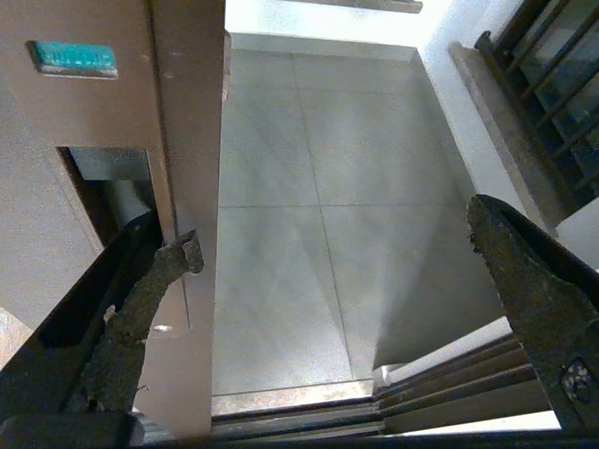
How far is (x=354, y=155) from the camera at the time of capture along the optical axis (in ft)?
5.05

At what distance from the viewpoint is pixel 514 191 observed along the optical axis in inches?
52.72

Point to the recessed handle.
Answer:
(107,174)

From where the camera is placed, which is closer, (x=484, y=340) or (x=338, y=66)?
(x=484, y=340)

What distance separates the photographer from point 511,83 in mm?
1447

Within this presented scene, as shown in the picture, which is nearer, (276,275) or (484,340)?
(484,340)

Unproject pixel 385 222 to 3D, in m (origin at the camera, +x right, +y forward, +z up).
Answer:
(0.304, 1.443, 0.007)

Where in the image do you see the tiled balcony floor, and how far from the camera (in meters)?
(294, 218), 1.377 meters

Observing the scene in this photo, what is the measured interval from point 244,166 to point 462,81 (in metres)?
0.88

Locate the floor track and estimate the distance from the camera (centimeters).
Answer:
(294, 405), 112.2 centimeters

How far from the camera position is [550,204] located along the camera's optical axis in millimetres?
1257

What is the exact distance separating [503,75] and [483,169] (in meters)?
0.34

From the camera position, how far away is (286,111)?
156.0 centimetres

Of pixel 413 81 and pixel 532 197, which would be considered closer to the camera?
pixel 532 197

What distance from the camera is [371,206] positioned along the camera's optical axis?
146.0 cm

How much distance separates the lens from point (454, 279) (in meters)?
1.40

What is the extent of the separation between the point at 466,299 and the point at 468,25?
1037 mm

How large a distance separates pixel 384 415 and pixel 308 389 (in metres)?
0.22

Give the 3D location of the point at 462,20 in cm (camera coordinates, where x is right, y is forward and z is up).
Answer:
(62.7, 157.0, 78.8)

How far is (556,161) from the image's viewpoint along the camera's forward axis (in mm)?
1306
